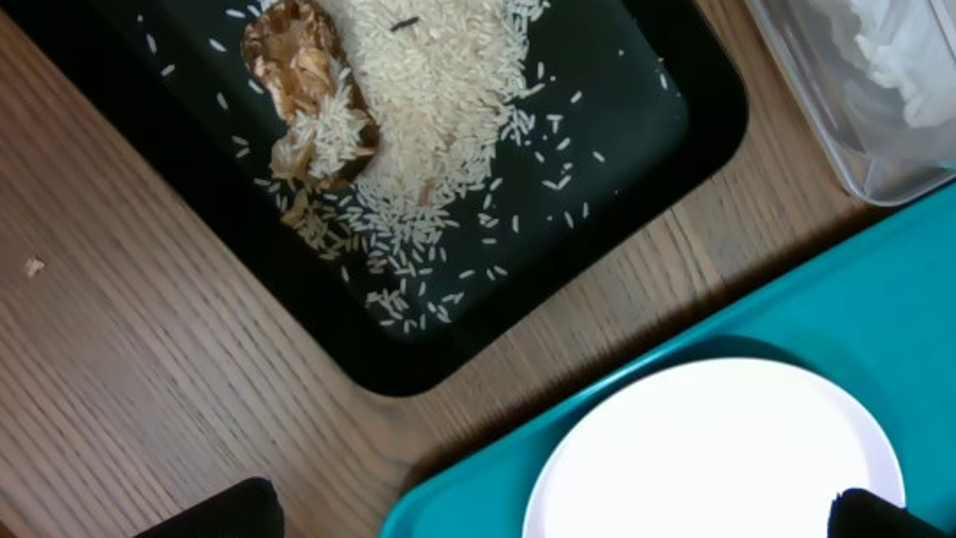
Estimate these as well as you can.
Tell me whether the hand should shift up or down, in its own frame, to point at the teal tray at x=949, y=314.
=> In the gripper's frame, pointing straight at the teal tray at x=949, y=314 requires the gripper to move down.
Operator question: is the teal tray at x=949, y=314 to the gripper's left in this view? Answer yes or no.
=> No.
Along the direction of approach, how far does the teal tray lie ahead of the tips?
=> Measured along the approach axis, the fingertips are short of the teal tray by 17.7 centimeters.
